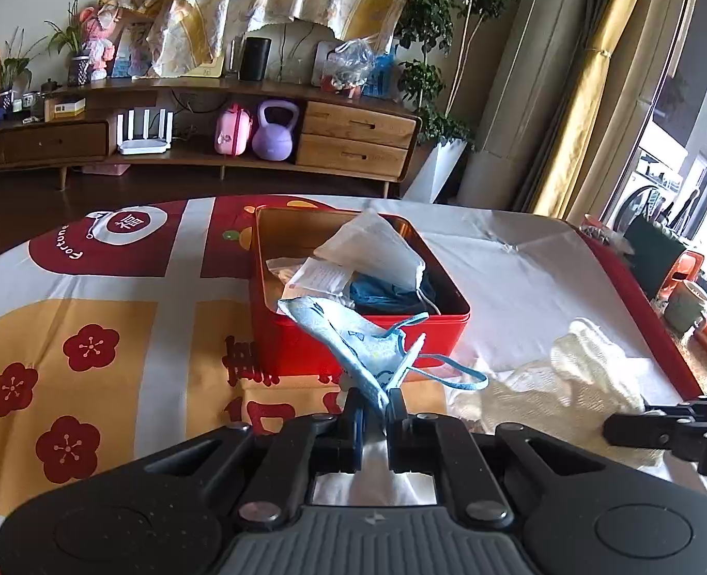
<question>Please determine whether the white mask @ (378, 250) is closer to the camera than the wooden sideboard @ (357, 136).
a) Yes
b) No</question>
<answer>a</answer>
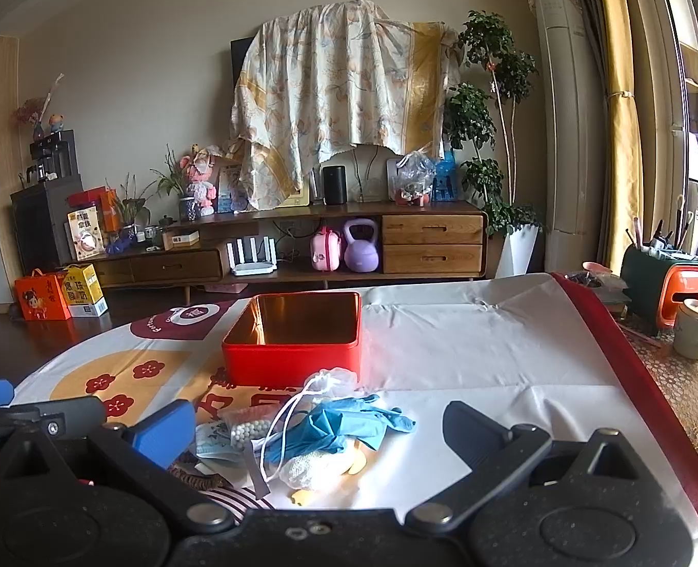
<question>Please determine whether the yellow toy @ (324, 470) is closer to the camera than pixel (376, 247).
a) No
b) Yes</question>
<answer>b</answer>
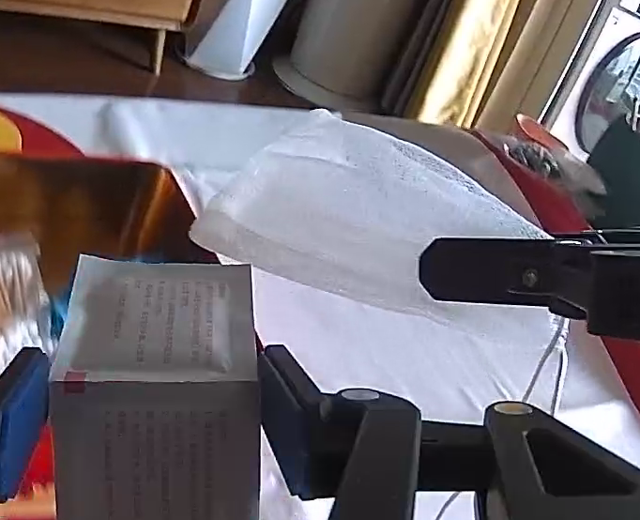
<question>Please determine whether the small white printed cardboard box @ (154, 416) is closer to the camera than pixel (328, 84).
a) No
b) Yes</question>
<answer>b</answer>
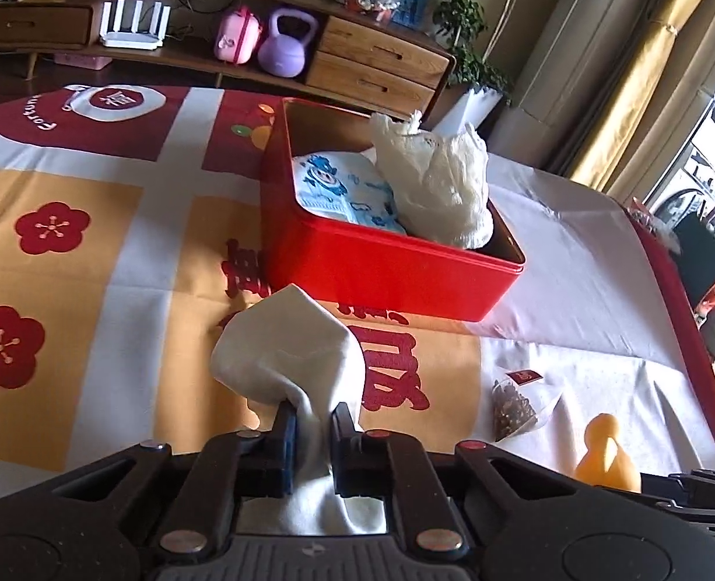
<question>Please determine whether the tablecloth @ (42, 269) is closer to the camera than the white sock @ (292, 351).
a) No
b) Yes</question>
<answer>a</answer>
